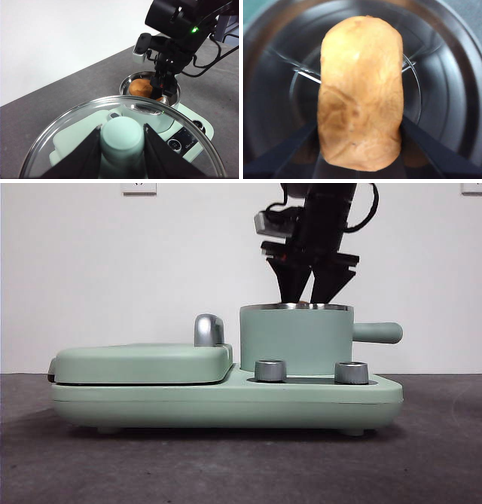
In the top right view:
| the potato at (360, 95) camera distance | 9.4 cm. |
| longest extent of the potato at (360, 95) | 8.0 cm. |
| the potato at (360, 95) width estimate | 4.5 cm. |
